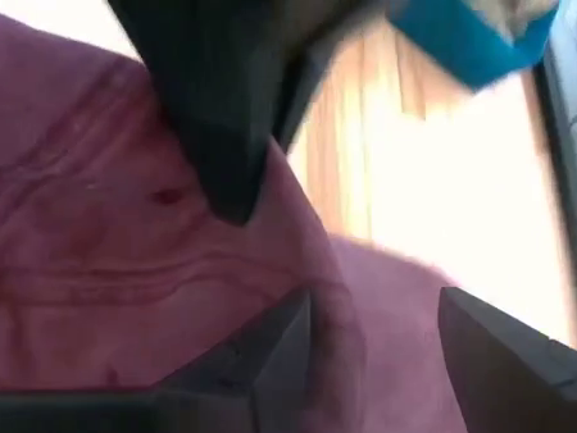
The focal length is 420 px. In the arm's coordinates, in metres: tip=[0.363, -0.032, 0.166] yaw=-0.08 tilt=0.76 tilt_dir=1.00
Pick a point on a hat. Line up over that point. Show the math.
Hat: at (86, 256)
Spot straight below the gripper: (247, 335)
Offset right in the image ≈ -0.077 m
Offset up in the image ≈ 0.016 m
Image right, in the arm's axes = (cos(yaw), sin(yaw)) = (cos(-0.08), sin(-0.08)) = (0.997, -0.080)
Image up, in the arm's axes = (-sin(yaw), cos(yaw)) = (0.080, 0.997)
Move = offset right × image right + offset up × image up = -0.077 × (0.997, -0.080) + 0.016 × (0.080, 0.997) = (-0.075, 0.022) m
Goal = tip + move = (0.363, -0.032) + (-0.075, 0.022) = (0.288, -0.010) m
Length of the move = √((-0.075)² + 0.022²) = 0.078 m
Lined up before the move (within 0.02 m)? 0.078 ≥ 0.02, so no
